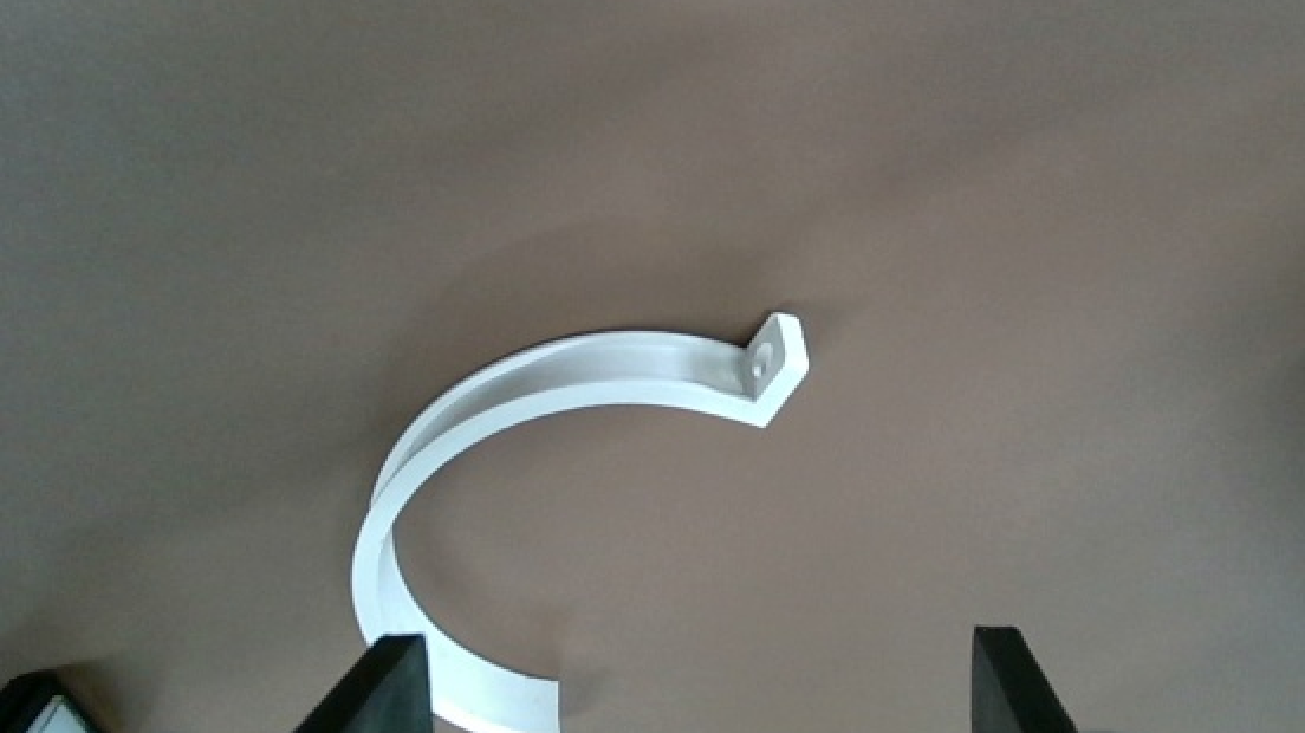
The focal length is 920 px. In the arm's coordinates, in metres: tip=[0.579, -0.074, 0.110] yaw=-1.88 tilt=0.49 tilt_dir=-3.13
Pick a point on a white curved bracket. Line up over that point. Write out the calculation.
White curved bracket: at (627, 367)
Spot straight below the gripper: (657, 307)
Gap right in the image ≈ -0.010 m
Gap up in the image ≈ -0.008 m
Image right, in the arm's axes = (cos(yaw), sin(yaw)) = (cos(-1.88), sin(-1.88)) = (-0.304, -0.953)
Image up, in the arm's axes = (-sin(yaw), cos(yaw)) = (0.953, -0.304)
Move = gap right × image right + gap up × image up = -0.010 × (-0.304, -0.953) + (-0.008) × (0.953, -0.304) = (-0.005, 0.012) m
Goal = tip + move = (0.579, -0.074) + (-0.005, 0.012) = (0.574, -0.062) m
Length of the move = √((-0.005)² + 0.012²) = 0.013 m
Lined up to begin with (within 0.02 m)? 0.013 < 0.02, so yes
